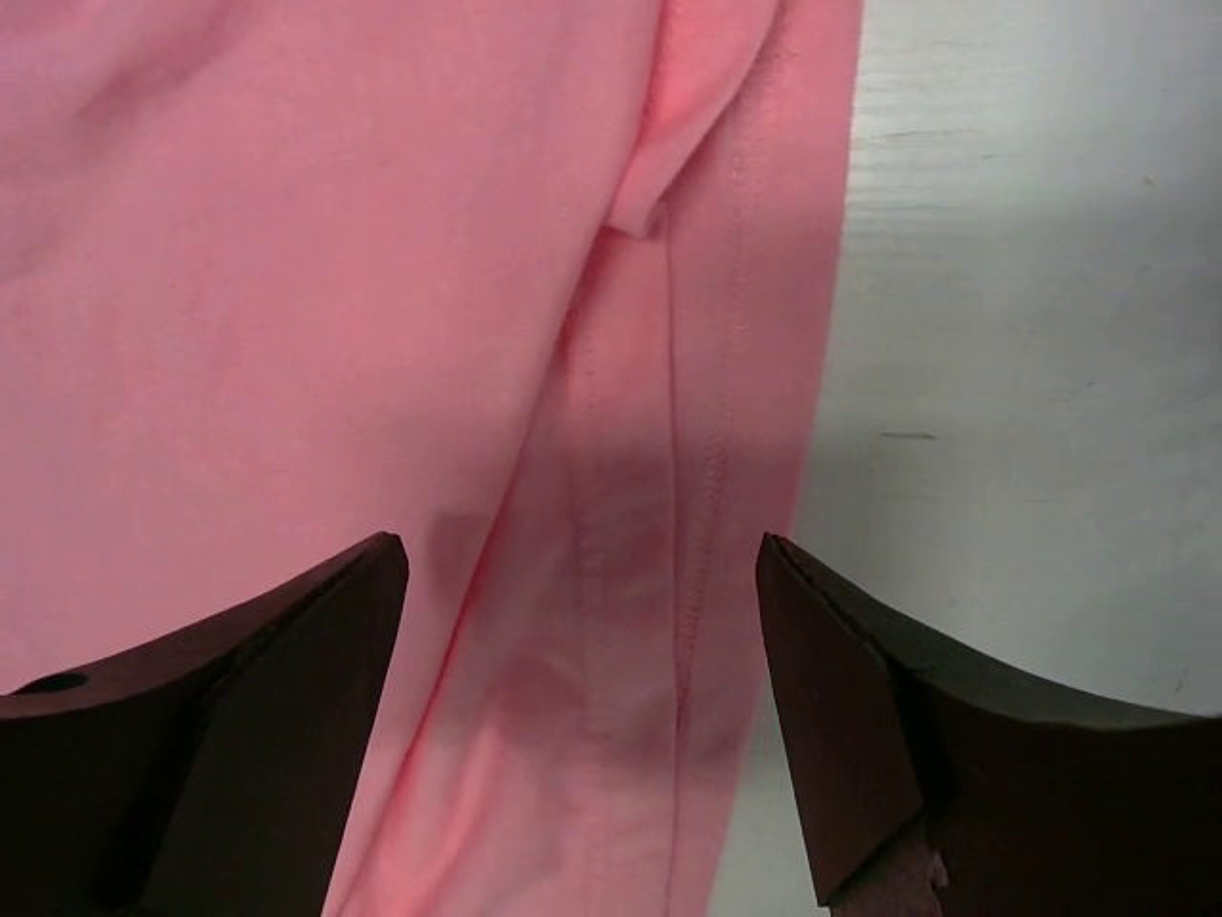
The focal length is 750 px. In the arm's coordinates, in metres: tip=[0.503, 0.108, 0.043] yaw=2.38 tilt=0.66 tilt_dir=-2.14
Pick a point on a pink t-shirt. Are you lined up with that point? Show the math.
Pink t-shirt: at (464, 276)
Going straight down, the gripper lands at: (601, 514)
Offset right in the picture ≈ -0.031 m
Offset up in the picture ≈ 0.054 m
Picture right, in the arm's axes = (cos(yaw), sin(yaw)) = (cos(2.38), sin(2.38)) = (-0.724, 0.690)
Picture up, in the arm's axes = (-sin(yaw), cos(yaw)) = (-0.690, -0.724)
Move = offset right × picture right + offset up × picture up = -0.031 × (-0.724, 0.690) + 0.054 × (-0.690, -0.724) = (-0.015, -0.060) m
New position = tip + move = (0.503, 0.108) + (-0.015, -0.060) = (0.488, 0.048) m
Distance to move = √((-0.015)² + (-0.060)²) = 0.062 m
Lined up (within 0.02 m)? 0.062 ≥ 0.02, so no
